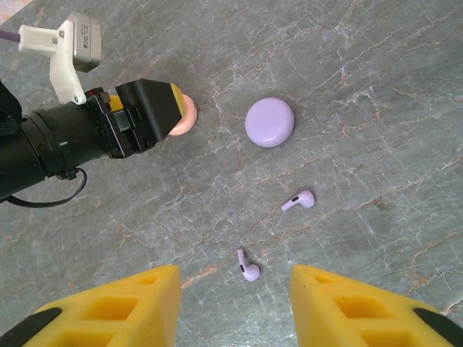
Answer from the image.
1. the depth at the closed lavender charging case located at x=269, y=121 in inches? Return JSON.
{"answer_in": 10.7}
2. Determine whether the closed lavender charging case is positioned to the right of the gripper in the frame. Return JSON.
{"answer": true}
